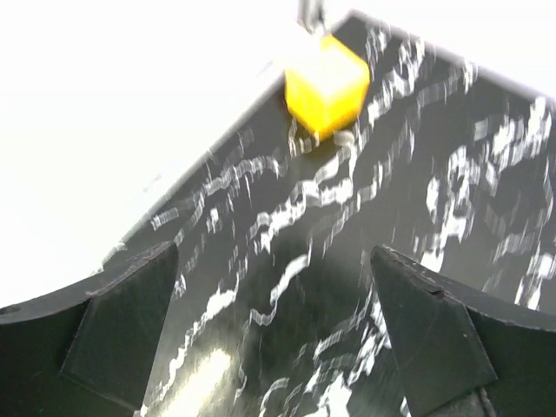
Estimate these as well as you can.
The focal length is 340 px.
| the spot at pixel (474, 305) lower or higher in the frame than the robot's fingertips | lower |
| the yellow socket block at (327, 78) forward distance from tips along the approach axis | 22.6 cm |
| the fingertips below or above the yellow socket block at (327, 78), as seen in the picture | below |
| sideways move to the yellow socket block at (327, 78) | right by 4.6 cm |
